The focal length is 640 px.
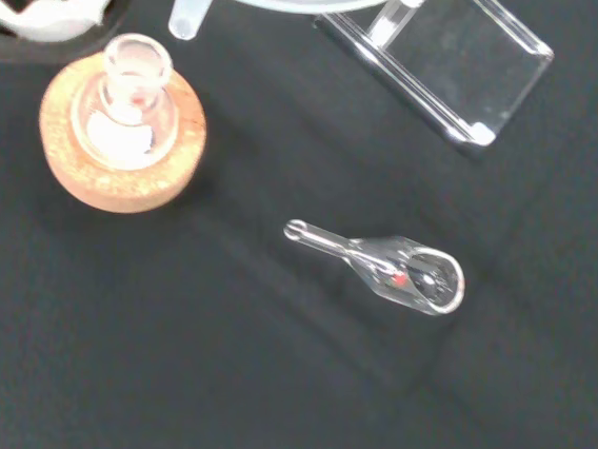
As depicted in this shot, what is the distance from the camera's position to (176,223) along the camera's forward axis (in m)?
0.345

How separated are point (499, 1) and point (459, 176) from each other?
0.136m

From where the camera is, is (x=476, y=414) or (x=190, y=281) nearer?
(x=190, y=281)

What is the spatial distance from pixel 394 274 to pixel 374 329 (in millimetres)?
34

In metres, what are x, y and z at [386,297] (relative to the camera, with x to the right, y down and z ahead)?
(0.049, 0.041, 0.360)

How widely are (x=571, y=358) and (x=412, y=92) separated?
192mm

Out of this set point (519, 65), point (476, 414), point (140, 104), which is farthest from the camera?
point (519, 65)

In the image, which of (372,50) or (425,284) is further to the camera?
(372,50)

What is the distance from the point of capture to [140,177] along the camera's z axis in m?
0.314

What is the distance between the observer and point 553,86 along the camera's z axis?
1.467 ft

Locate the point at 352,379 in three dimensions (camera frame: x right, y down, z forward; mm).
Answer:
(29, 86, 354)

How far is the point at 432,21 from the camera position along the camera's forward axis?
16.86 inches

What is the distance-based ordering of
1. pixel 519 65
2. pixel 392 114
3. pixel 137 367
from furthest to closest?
1. pixel 519 65
2. pixel 392 114
3. pixel 137 367

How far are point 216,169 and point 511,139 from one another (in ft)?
0.649

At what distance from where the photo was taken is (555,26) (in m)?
0.461

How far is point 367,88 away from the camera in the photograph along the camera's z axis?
15.83 inches

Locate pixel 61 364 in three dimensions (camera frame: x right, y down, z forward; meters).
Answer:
(-0.115, 0.068, 0.311)

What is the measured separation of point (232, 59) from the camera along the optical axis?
37.8cm

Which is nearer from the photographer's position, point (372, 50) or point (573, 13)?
point (372, 50)

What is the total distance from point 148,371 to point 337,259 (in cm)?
12.0

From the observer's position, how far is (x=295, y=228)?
0.364 metres

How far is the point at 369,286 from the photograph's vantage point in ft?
1.210

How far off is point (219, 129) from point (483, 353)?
0.203 meters
